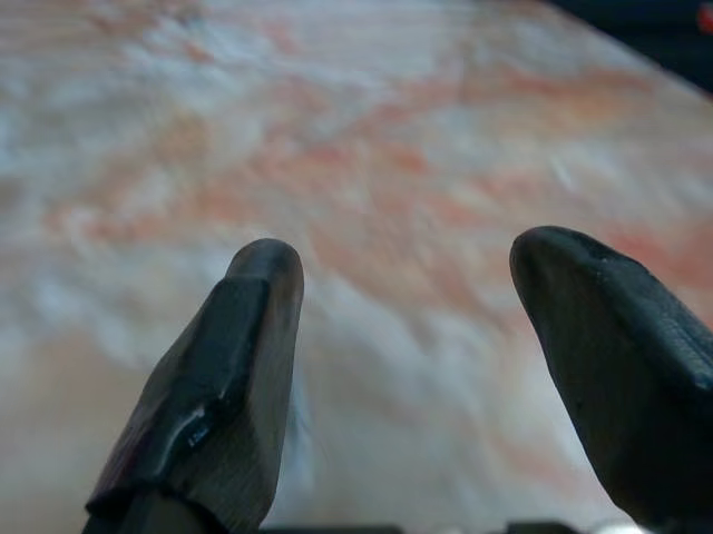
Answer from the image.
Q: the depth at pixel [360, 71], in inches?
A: 16.5 in, roughly.
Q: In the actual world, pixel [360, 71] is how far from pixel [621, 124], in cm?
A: 22.6 cm or so.
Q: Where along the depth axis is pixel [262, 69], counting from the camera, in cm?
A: I'd estimate 41.5 cm.
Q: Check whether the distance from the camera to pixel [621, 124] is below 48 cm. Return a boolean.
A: True
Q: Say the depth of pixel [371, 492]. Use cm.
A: Pixel [371, 492] sits about 13.0 cm away.
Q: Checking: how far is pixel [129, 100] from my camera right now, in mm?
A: I'd say 349 mm.
